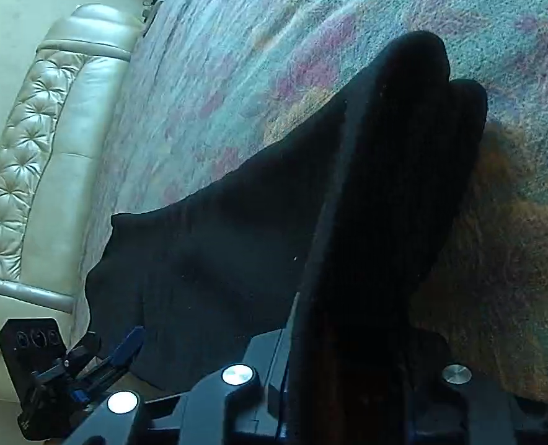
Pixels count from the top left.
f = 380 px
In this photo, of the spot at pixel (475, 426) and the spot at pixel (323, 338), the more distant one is the spot at pixel (323, 338).
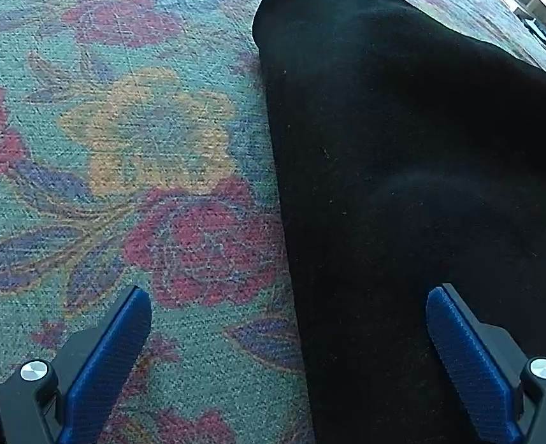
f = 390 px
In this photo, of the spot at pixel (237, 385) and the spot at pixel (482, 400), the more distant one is the spot at pixel (237, 385).
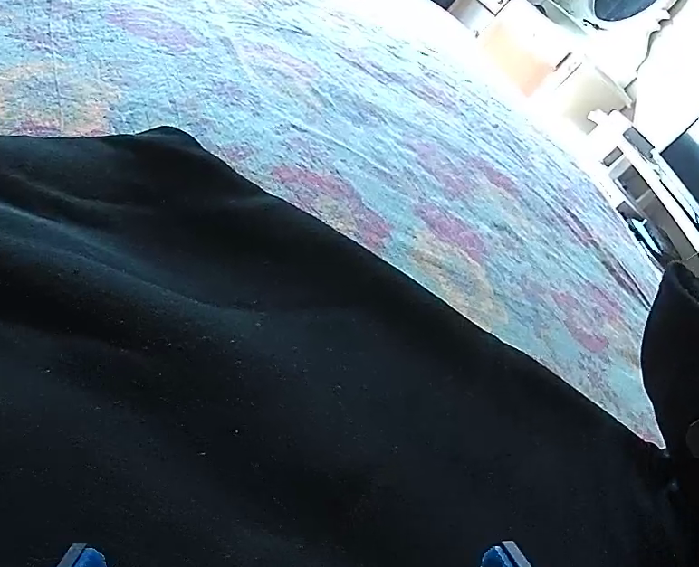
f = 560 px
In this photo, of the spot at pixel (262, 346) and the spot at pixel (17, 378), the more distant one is the spot at pixel (262, 346).
